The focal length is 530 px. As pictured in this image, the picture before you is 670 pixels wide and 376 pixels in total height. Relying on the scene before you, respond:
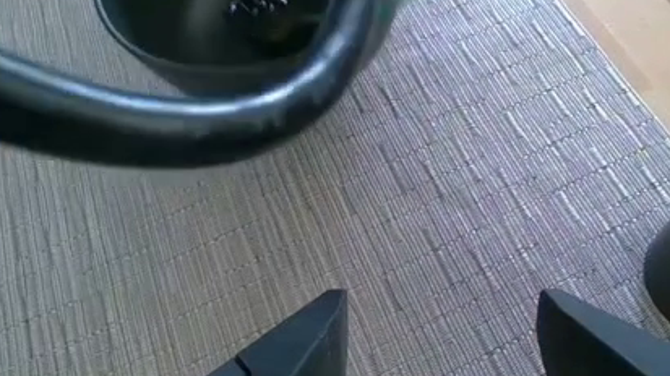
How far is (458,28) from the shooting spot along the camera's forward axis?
308mm

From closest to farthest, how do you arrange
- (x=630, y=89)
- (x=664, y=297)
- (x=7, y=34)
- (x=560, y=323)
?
(x=560, y=323)
(x=664, y=297)
(x=630, y=89)
(x=7, y=34)

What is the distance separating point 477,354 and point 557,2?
8.39 inches

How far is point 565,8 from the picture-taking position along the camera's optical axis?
30.2cm

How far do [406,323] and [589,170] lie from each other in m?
0.12

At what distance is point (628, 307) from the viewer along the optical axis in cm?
22.0

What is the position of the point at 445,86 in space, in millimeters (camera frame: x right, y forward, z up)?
(62, 290, 56)

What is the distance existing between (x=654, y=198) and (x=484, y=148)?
8.7 centimetres

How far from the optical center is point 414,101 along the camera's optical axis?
28.9 cm

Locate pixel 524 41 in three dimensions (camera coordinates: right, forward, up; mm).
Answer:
(109, 296, 84)

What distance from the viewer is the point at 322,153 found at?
283 mm

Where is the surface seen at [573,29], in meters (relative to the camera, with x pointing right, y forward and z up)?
(0.137, 0.294, 0.091)

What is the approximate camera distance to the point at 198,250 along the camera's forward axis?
0.879ft

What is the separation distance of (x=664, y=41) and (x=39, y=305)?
1.164 feet

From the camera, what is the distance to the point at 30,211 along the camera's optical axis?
0.29 m

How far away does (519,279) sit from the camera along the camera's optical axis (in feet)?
0.77

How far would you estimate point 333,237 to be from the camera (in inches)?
10.21

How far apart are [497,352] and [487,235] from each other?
0.182 feet

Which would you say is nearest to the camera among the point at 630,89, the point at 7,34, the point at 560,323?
the point at 560,323

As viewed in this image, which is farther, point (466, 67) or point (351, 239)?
point (466, 67)

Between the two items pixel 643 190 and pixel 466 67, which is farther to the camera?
pixel 466 67

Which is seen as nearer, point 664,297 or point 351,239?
point 664,297

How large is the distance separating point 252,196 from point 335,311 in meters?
0.19
